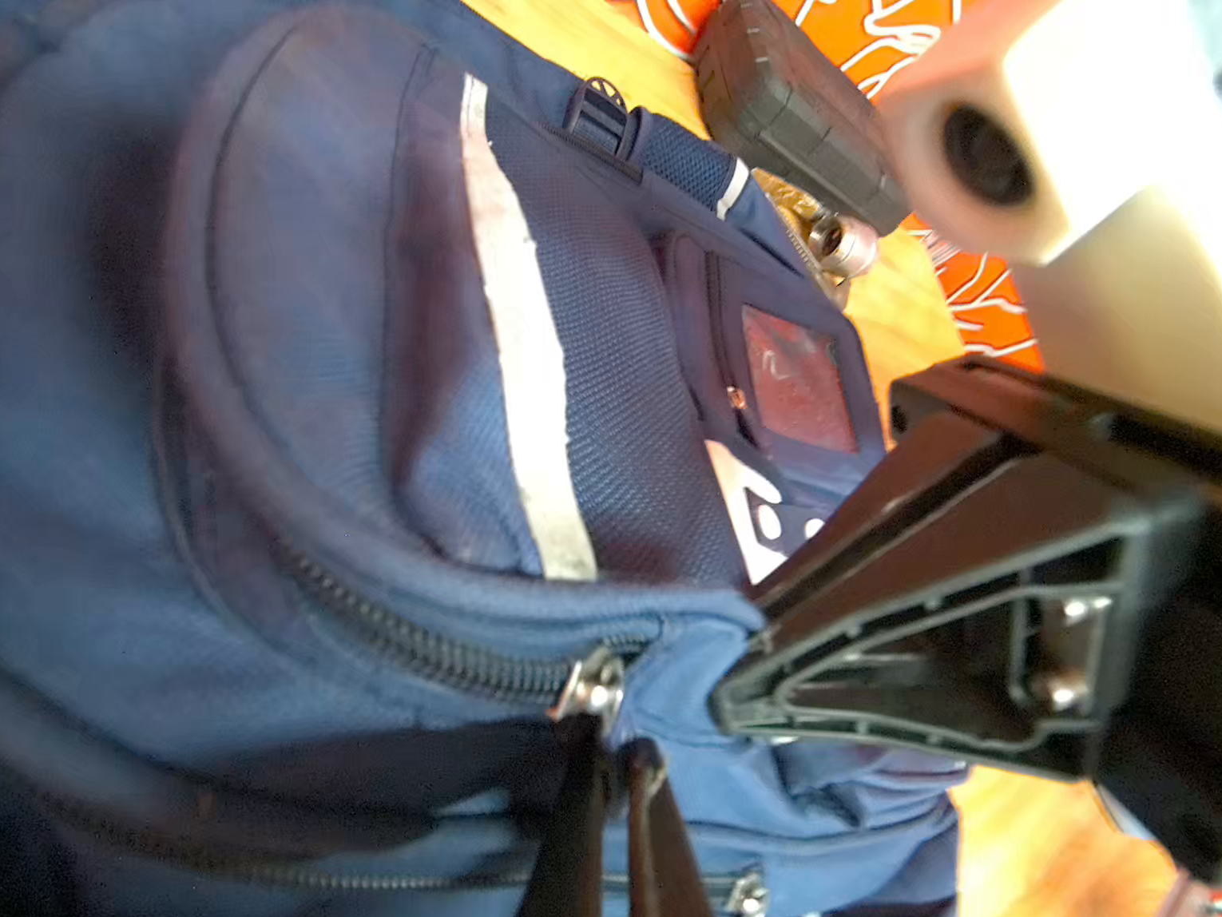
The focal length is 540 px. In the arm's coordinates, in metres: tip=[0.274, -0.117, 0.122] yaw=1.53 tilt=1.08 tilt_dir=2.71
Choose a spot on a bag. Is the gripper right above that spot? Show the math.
Bag: at (352, 374)
Spot straight below the gripper: (607, 773)
Gap right in the picture ~ -0.054 m
Gap up in the picture ~ 0.054 m
Picture right, in the arm's axes = (cos(yaw), sin(yaw)) = (cos(1.53), sin(1.53)) = (0.041, 0.999)
Picture up, in the arm's axes = (-sin(yaw), cos(yaw)) = (-0.999, 0.041)
Move = gap right * picture right + gap up * picture up = -0.054 * (0.041, 0.999) + 0.054 * (-0.999, 0.041) = (-0.056, -0.052) m
Target = tip + move = (0.274, -0.117) + (-0.056, -0.052) = (0.218, -0.169) m
Length of the move = sqrt((-0.056)**2 + (-0.052)**2) = 0.076 m
Lined up (within 0.02 m)? 0.076 >= 0.02, so no
